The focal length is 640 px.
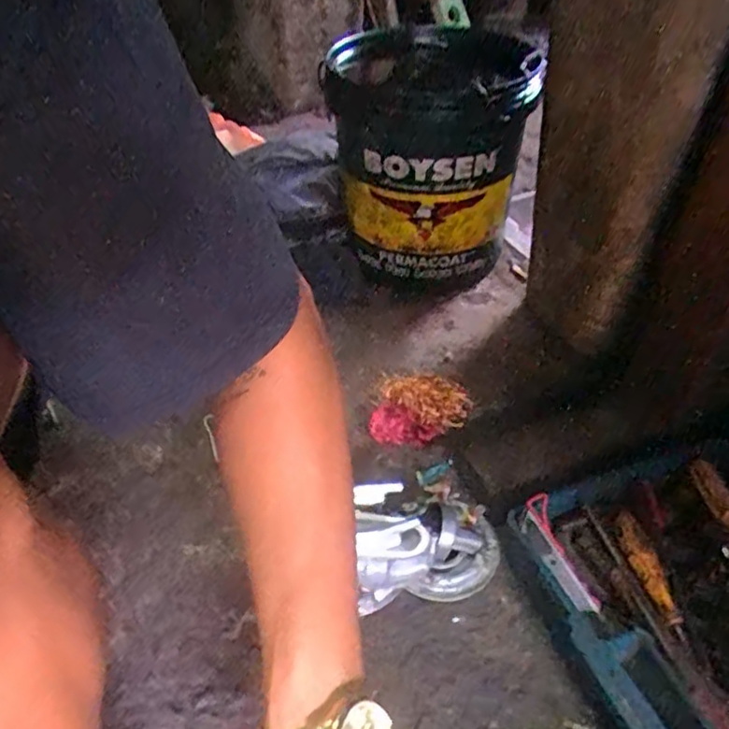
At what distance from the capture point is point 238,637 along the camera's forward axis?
2.012 feet

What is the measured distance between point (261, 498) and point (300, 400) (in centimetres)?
6.0

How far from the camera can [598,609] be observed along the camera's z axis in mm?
578

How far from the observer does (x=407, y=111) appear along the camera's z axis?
0.916 meters

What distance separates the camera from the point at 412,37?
1.003 metres

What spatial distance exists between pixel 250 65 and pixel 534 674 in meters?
1.374

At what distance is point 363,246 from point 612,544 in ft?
1.929

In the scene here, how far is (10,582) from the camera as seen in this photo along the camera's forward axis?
0.708ft

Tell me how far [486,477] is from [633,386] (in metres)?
0.230

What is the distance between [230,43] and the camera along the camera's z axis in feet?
4.864

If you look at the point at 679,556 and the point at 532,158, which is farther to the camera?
the point at 532,158

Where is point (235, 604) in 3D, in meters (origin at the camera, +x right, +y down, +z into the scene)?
(-0.128, 0.238, 0.636)

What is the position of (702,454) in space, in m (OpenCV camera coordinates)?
(0.348, 0.093, 0.660)

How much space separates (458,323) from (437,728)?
1.799 ft

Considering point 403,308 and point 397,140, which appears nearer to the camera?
point 397,140

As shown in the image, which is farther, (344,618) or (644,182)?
(644,182)

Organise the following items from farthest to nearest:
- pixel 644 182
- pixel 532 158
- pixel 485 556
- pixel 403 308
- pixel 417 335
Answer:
pixel 532 158, pixel 403 308, pixel 417 335, pixel 485 556, pixel 644 182

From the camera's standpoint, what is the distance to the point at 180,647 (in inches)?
24.08

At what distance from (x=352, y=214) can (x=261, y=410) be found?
2.188 feet

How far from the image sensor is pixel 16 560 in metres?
0.218

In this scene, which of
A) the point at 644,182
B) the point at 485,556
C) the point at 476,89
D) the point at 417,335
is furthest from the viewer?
the point at 417,335

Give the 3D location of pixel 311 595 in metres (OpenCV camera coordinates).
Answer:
(-0.028, 0.123, 0.341)

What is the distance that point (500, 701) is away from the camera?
571 mm
